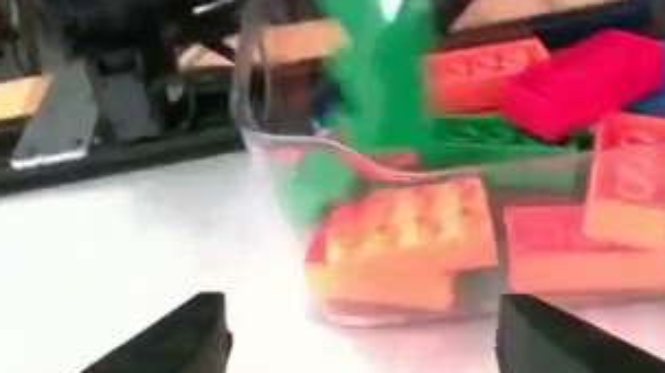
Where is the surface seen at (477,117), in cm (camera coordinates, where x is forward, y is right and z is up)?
(33.6, 6.6, 3.2)

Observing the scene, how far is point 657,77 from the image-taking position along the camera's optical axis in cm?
34.1

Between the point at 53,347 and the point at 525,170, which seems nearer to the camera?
the point at 525,170

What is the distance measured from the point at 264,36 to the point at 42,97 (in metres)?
0.219

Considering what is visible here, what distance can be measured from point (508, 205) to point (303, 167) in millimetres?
82

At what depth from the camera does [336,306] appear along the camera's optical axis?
309 mm

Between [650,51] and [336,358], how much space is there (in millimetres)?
201

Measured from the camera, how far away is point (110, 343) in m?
0.322

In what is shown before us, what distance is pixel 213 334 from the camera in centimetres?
9.1

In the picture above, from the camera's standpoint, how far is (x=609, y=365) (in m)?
0.080

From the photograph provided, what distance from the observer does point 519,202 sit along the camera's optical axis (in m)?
0.284

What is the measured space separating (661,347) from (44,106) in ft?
1.300

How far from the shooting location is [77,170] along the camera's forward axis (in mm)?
432

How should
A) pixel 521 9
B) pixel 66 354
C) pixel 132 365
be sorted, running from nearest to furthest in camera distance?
1. pixel 132 365
2. pixel 66 354
3. pixel 521 9

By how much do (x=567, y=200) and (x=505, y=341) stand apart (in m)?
0.202

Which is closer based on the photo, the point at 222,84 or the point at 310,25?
the point at 310,25

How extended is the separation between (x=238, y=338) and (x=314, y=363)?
0.039m

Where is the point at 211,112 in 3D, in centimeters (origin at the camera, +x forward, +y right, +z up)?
(45.2, -7.8, 4.7)

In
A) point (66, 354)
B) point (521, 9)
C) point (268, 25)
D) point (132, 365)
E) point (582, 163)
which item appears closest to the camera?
point (132, 365)

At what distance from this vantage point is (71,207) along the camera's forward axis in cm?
41.5

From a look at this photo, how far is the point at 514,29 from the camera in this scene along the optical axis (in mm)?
451

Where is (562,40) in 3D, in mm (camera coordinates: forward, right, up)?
(448, 140, 89)

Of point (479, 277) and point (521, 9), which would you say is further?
point (521, 9)
